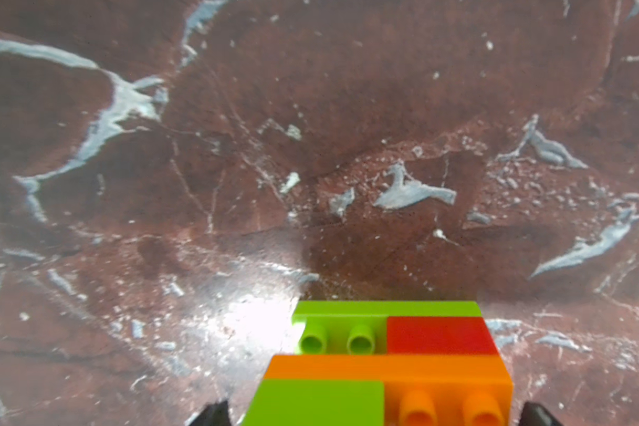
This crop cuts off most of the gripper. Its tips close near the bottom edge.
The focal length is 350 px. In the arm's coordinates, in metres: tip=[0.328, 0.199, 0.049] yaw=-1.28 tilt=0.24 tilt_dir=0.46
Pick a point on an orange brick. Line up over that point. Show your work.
Orange brick: pixel (448, 396)
Going straight down, the gripper lands at: (374, 421)
Error right in the picture ≈ 0.019 m
Error up in the picture ≈ 0.010 m
Picture right, in the arm's axes = (cos(yaw), sin(yaw)) = (cos(-1.28), sin(-1.28)) = (0.287, -0.958)
Picture up, in the arm's axes = (-sin(yaw), cos(yaw)) = (0.958, 0.287)
Move = error right · picture right + error up · picture up = 0.019 · (0.287, -0.958) + 0.010 · (0.958, 0.287) = (0.015, -0.015) m
Goal = tip + move = (0.328, 0.199) + (0.015, -0.015) = (0.343, 0.184) m
Distance to move = √(0.015² + (-0.015)²) = 0.021 m
Lined up before moving (within 0.02 m)? 0.021 ≥ 0.02, so no
